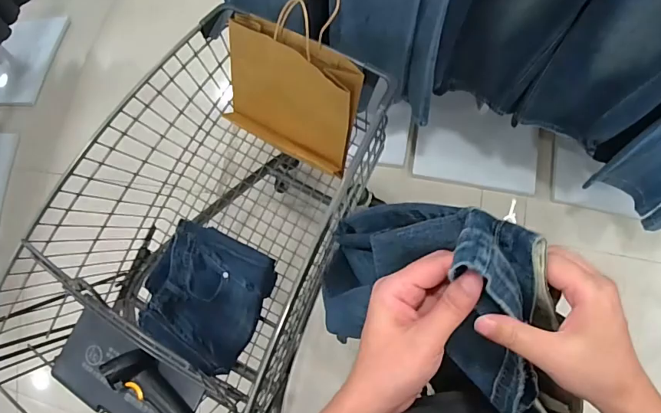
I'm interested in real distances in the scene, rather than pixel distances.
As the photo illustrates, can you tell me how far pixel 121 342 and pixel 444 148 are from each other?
114.6 centimetres

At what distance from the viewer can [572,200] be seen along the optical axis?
1.41 m

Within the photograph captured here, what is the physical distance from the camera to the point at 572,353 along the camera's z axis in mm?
259

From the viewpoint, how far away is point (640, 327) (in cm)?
130.1

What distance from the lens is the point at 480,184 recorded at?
141.0cm

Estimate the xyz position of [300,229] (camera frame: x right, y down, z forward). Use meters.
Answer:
(-0.062, 0.046, 0.960)

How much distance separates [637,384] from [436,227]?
0.18m

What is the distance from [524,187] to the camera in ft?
4.59

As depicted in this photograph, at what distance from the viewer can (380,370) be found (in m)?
0.29

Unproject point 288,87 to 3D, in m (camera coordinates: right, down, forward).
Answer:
(-0.077, -0.196, 0.770)

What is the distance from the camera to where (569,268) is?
0.28 meters

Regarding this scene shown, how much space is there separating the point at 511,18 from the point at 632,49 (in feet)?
0.77

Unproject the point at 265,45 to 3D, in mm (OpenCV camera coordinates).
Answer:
(-116, -255, 725)

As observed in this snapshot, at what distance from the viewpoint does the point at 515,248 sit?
0.971 ft

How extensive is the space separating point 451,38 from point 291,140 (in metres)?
0.38

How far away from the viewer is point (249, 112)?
91.5cm
